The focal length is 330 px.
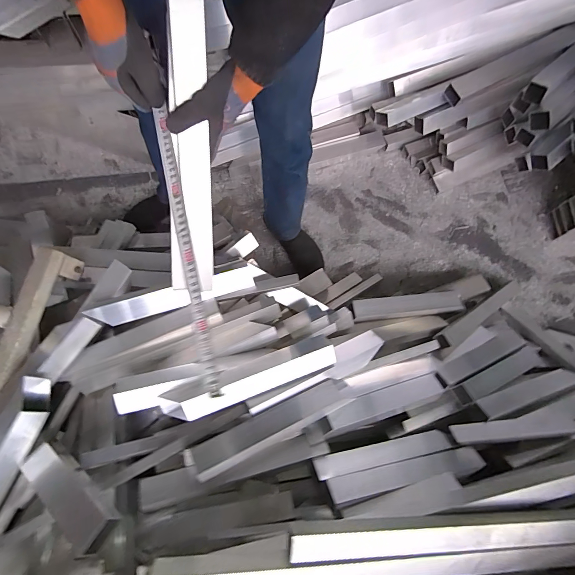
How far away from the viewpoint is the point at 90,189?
3.599 feet

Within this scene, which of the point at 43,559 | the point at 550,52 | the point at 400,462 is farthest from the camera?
the point at 550,52

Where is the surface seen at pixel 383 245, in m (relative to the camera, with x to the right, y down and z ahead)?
(0.324, -0.142, 1.113)

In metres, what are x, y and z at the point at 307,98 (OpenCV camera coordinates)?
(0.037, -0.352, 0.616)

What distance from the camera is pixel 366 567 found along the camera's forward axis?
53.8cm

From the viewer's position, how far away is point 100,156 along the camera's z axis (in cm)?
111.6

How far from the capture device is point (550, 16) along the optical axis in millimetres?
1261

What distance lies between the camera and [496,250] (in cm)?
111.0

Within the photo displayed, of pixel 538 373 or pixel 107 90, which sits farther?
pixel 107 90

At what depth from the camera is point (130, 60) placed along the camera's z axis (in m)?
0.418

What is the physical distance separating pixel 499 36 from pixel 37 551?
220.0 centimetres

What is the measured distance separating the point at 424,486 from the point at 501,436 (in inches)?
10.19

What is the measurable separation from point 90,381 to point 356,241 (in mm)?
844

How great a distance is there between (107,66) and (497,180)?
4.026ft

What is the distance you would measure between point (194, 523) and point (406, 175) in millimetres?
1180

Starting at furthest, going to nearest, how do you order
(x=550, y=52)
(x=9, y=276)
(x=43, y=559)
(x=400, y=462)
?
(x=550, y=52)
(x=9, y=276)
(x=400, y=462)
(x=43, y=559)

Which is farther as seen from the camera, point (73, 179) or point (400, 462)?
point (73, 179)

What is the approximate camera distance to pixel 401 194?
116.4 centimetres

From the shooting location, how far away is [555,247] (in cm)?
111.4

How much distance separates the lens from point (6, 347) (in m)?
0.682

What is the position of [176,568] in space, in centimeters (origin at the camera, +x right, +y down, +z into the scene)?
(-17.3, 44.0, 51.8)

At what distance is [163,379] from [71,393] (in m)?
0.221

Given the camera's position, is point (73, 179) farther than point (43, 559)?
Yes
